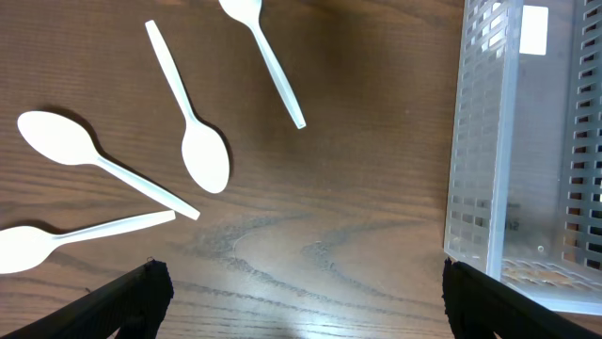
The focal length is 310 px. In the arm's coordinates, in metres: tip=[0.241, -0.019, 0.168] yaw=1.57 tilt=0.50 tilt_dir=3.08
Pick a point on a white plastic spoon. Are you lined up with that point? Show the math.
White plastic spoon: pixel (241, 13)
Going straight down, the gripper lands at: (296, 215)
Offset right in the picture ≈ -0.053 m
Offset up in the picture ≈ 0.184 m
Picture right, in the arm's axes = (cos(yaw), sin(yaw)) = (cos(1.57), sin(1.57)) = (0.001, 1.000)
Picture up, in the arm's axes = (-sin(yaw), cos(yaw)) = (-1.000, 0.001)
Move = offset right × picture right + offset up × picture up = -0.053 × (0.001, 1.000) + 0.184 × (-1.000, 0.001) = (-0.184, -0.053) m
New position = tip + move = (0.241, -0.019) + (-0.184, -0.053) = (0.057, -0.072) m
Length of the move = √((-0.184)² + (-0.053)²) = 0.191 m
Lined up (within 0.02 m)? 0.191 ≥ 0.02, so no
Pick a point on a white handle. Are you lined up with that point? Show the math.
White handle: pixel (138, 183)
Going straight down, the gripper lands at: (296, 215)
Offset right in the picture ≈ -0.142 m
Offset up in the picture ≈ 0.028 m
Picture right, in the arm's axes = (cos(yaw), sin(yaw)) = (cos(1.57), sin(1.57)) = (0.001, 1.000)
Picture up, in the arm's axes = (-sin(yaw), cos(yaw)) = (-1.000, 0.001)
Move = offset right × picture right + offset up × picture up = -0.142 × (0.001, 1.000) + 0.028 × (-1.000, 0.001) = (-0.028, -0.142) m
New position = tip + move = (0.241, -0.019) + (-0.028, -0.142) = (0.213, -0.161) m
Length of the move = √((-0.028)² + (-0.142)²) = 0.145 m
Lined up (within 0.02 m)? 0.145 ≥ 0.02, so no
